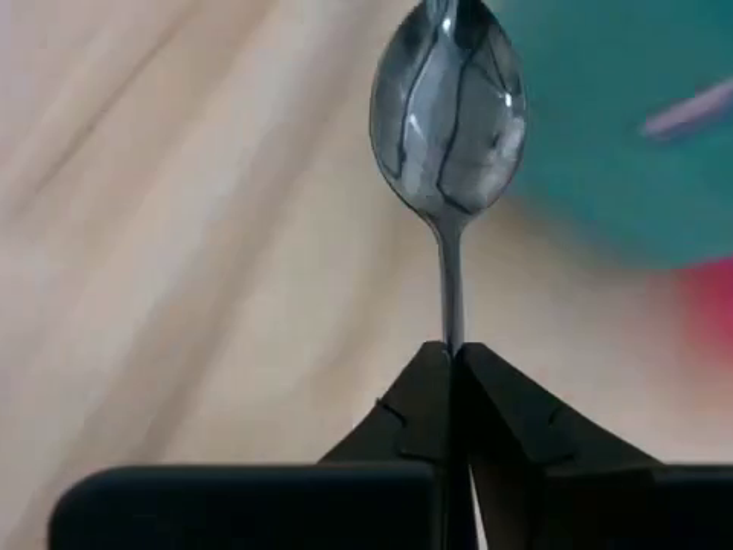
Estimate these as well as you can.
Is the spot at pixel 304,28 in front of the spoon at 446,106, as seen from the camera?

no

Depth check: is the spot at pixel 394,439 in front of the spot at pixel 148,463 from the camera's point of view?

yes

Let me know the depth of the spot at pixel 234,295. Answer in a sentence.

Along the camera's viewing axis, the spot at pixel 234,295 is 0.166 meters out.

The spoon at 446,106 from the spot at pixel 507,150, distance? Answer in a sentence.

A straight line from the spoon at 446,106 to the spot at pixel 507,150 would be 0.016 meters long.

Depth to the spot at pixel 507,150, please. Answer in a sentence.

Seen from the camera, the spot at pixel 507,150 lies at a depth of 0.105 meters.

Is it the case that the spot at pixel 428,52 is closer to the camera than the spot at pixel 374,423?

no

